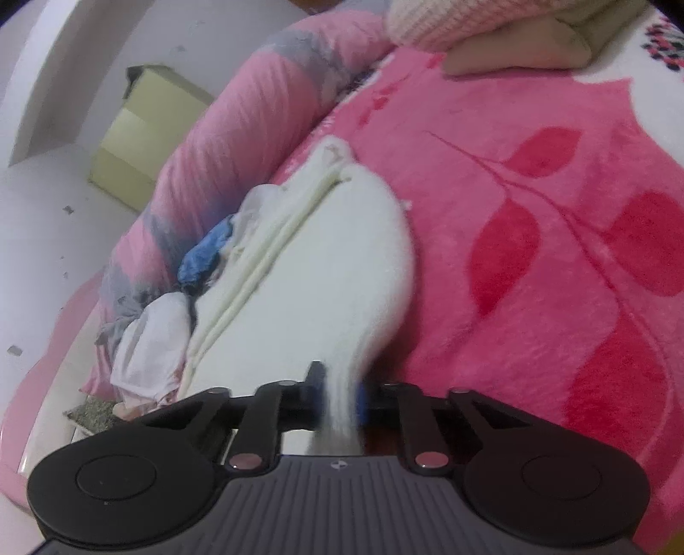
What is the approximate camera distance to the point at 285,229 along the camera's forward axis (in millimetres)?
389

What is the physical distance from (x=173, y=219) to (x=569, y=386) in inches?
35.17

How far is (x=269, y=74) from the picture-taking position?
2.140 ft

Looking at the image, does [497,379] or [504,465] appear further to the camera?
[497,379]

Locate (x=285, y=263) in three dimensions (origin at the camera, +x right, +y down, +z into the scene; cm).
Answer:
(-6.0, -3.3, 35.0)

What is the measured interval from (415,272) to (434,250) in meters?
0.016

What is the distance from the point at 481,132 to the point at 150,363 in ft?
2.372

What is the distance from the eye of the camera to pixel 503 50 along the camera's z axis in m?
0.183

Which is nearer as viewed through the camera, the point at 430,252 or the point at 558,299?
the point at 558,299

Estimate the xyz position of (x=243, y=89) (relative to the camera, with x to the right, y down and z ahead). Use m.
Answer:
(-0.241, -0.516, 0.661)

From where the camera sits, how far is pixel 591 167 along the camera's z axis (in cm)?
10.5

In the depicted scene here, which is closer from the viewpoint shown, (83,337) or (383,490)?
(383,490)

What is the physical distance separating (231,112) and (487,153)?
0.712 meters

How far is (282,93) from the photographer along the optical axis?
67.3 cm

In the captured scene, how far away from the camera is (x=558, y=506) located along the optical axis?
0.037 m

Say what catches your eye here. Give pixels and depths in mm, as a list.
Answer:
- rolled pink-and-grey quilt (240, 141): 707 mm
- pink fleece blanket (491, 179): 161 mm

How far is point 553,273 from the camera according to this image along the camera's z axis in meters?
0.105

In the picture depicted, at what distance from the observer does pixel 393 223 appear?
0.201m
